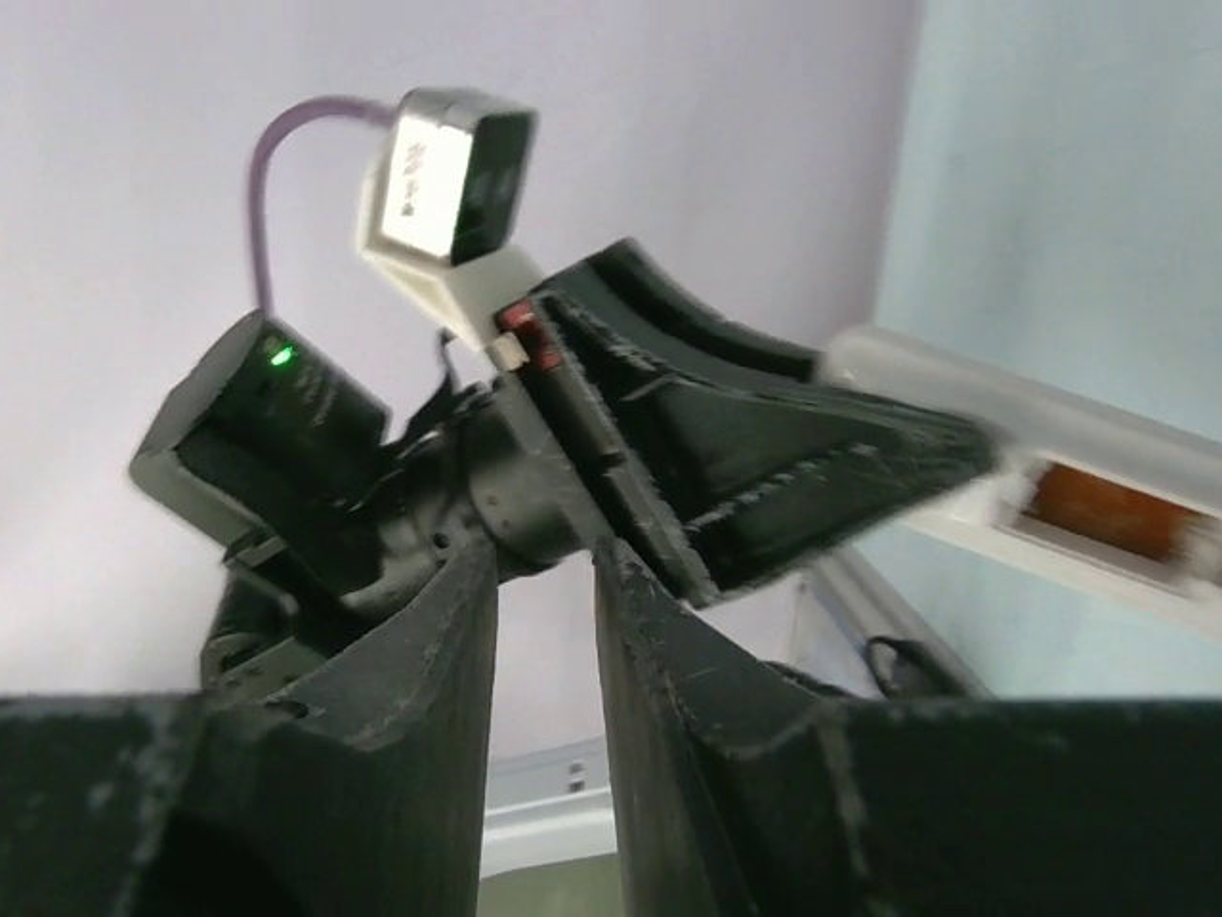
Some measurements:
Measured across, the orange battery comes to 1.6 cm.
Looking through the camera, the remote is about 20.2 cm away.
The camera sees the orange battery at a depth of 21.1 cm.
The distance of the orange battery at (1116, 512) from the remote at (1070, 434) is about 2.9 cm.
